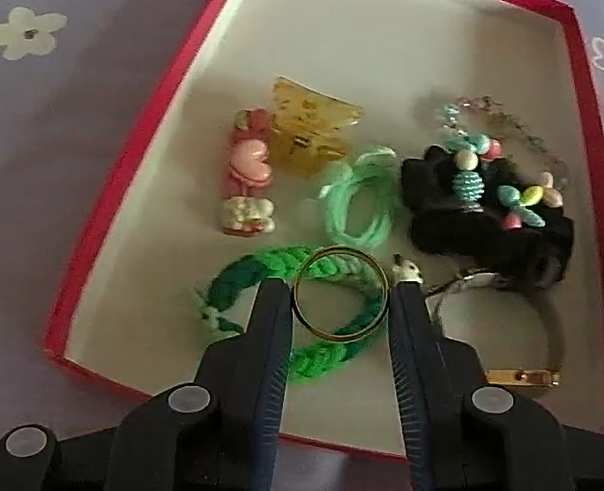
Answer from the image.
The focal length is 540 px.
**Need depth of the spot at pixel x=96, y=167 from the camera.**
approximately 0.224 m

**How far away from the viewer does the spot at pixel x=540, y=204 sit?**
approximately 0.231 m

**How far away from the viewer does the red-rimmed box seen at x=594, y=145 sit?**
approximately 0.249 m

